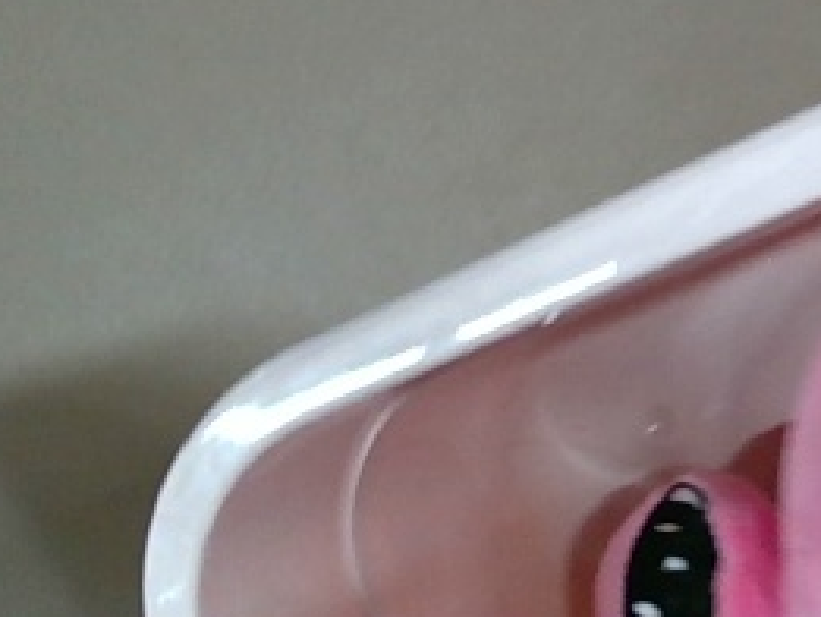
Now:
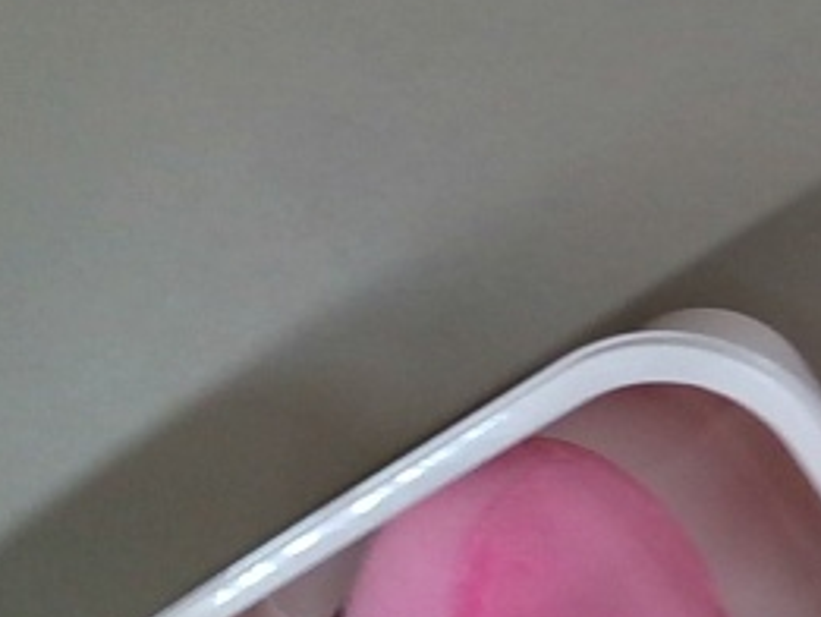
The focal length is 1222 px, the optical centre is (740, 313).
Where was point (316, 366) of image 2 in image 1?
[705, 26]
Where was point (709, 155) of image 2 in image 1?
out of view
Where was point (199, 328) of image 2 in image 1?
out of view
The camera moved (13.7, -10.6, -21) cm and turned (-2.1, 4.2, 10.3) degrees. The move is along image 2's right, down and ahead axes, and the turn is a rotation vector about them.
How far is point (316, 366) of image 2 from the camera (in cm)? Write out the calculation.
Same point in image 1: (705, 26)
Lens distortion: small
Without the rotation = (705, 26) rotated by (2.1, -4.2, -10.3) degrees = (559, -4)
Shift in y = -4 - 366 = -370 px
Pixels from centre = -4 - 313 = -317 px
Depth = (focal length × move down - pixels from centre × move ahead) / shift = (1222 × (-10.6) - (-317) × (-21)) / (-370) = (-12953.2 - 6657) / (-370) = -19610.2 / (-370) = 53.0 cm
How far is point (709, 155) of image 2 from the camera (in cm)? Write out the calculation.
Same point in image 1: out of view, so can't triangulate
Depth ≈ 49.1 cm
